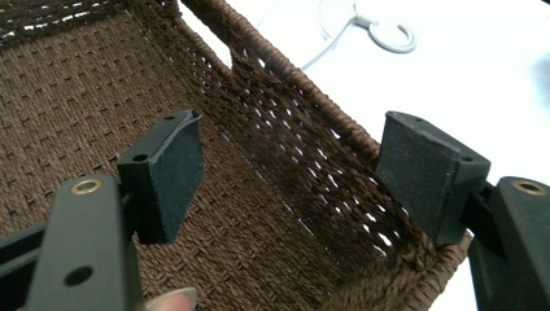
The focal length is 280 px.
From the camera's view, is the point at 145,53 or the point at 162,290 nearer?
the point at 162,290

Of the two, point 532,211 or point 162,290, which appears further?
point 162,290

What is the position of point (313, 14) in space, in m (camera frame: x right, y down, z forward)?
(0.052, -0.183, 0.365)

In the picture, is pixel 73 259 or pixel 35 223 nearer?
pixel 73 259

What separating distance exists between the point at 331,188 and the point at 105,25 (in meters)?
0.304

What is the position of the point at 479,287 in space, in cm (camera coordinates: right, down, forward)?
(4.9, 3.2, 6.7)

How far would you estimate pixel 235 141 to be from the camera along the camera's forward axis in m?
0.240

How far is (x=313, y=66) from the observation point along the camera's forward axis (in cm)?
31.3

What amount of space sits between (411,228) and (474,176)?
0.050 meters

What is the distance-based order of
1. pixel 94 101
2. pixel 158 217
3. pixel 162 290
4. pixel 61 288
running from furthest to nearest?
pixel 94 101
pixel 162 290
pixel 158 217
pixel 61 288

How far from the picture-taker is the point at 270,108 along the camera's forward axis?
16.7 cm

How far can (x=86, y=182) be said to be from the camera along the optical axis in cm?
7.4

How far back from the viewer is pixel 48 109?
239mm

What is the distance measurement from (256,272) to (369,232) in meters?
0.087

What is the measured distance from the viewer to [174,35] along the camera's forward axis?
236mm

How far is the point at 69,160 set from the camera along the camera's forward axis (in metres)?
0.218

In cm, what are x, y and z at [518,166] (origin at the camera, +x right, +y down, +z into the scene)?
(23.7, 1.1, 27.0)

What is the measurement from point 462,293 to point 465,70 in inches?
10.29

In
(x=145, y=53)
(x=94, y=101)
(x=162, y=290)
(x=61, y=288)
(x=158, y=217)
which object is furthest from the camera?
(x=145, y=53)

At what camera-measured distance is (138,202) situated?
0.255ft

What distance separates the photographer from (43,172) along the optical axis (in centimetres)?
21.1

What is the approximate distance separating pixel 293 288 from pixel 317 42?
0.894ft

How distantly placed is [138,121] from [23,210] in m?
0.102
